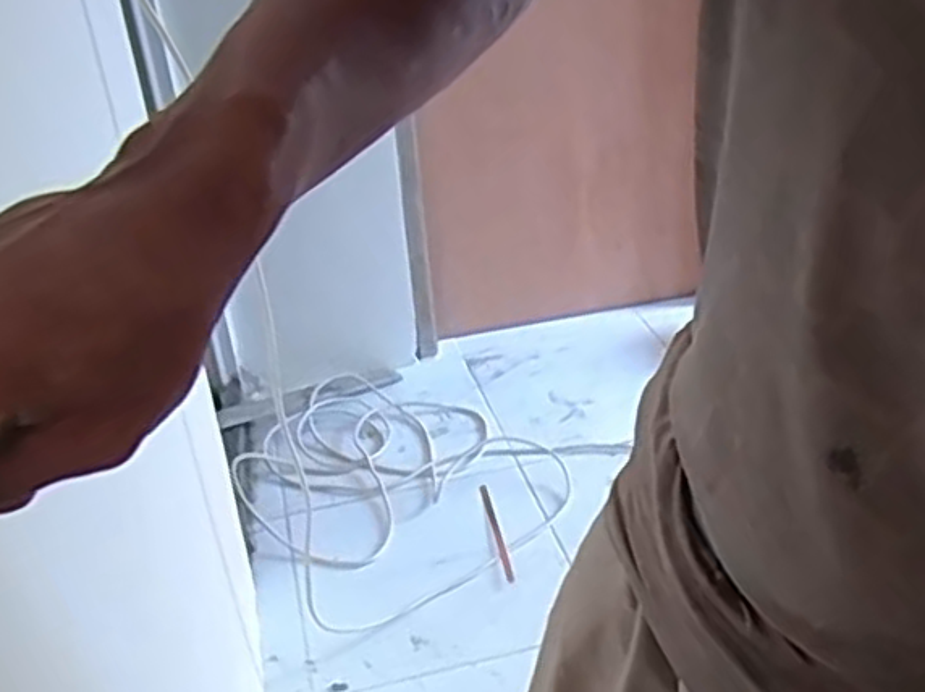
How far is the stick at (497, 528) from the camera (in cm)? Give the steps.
Edges: (481, 485), (512, 583)
Real size ≈ 20.2 cm
Size in the image = √((512 - 481)² + (583 - 485)²) = 103 px
Focal length ≈ 960 px
Distance from the camera = focal length × real size / size in the image = 960 × 20.2 / 103 = 188.3 cm
